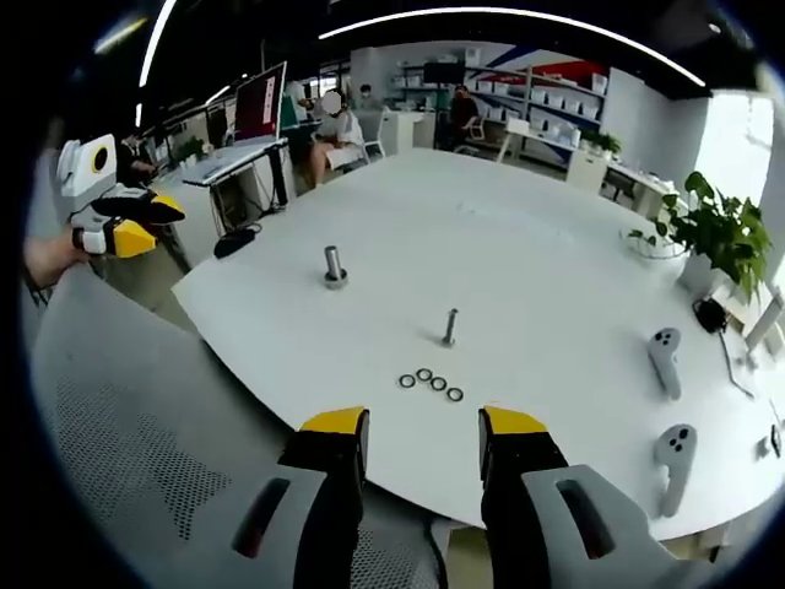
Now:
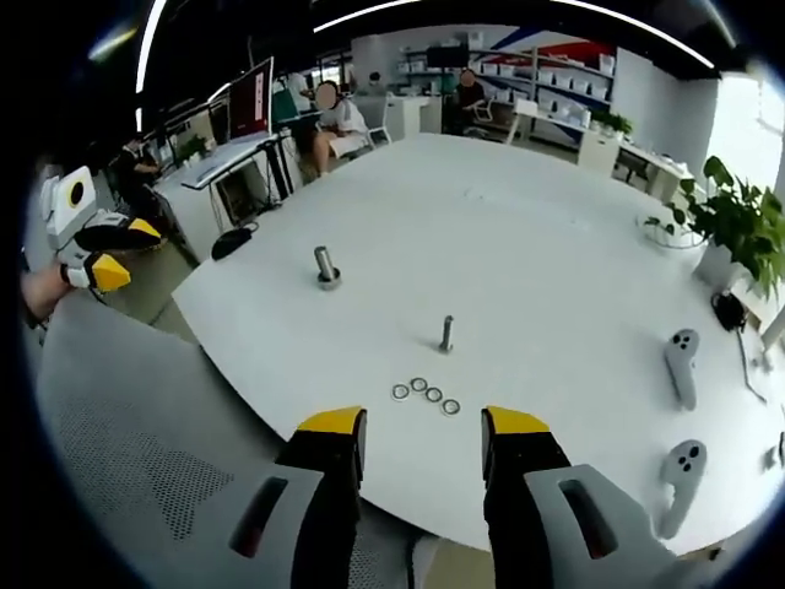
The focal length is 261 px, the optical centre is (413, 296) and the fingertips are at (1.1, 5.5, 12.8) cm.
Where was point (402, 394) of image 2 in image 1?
[409, 383]
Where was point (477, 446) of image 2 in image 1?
[476, 443]
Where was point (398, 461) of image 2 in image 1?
[405, 447]
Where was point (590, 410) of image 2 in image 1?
[581, 401]
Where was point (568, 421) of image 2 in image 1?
[562, 410]
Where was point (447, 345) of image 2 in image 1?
[449, 339]
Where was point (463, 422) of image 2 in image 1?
[465, 410]
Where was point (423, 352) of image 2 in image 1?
[427, 346]
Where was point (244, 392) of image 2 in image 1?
[248, 379]
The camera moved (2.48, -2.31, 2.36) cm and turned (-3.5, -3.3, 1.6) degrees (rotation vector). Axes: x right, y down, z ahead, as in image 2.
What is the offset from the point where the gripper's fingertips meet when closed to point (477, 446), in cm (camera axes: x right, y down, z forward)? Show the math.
In image 1: (476, 443)
Lens distortion: too large to triangulate
Estimated depth ≈ 21.8 cm
Right of the camera ≈ 6.3 cm
Down from the camera ≈ 14.6 cm
Offset = (right, down, depth) − fingertips = (6.3, 14.6, 21.8) − (1.1, 5.5, 12.8) = (5.2, 9.1, 9.0) cm
Between the fingers? no
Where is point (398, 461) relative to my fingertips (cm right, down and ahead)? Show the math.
In image 1: (405, 447)
Lens distortion: too large to triangulate
Estimated depth ≈ 21.2 cm
Right of the camera ≈ -1.5 cm
Down from the camera ≈ 15.9 cm
Offset = (right, down, depth) − fingertips = (-1.5, 15.9, 21.2) − (1.1, 5.5, 12.8) = (-2.6, 10.4, 8.4) cm
Between the fingers? no
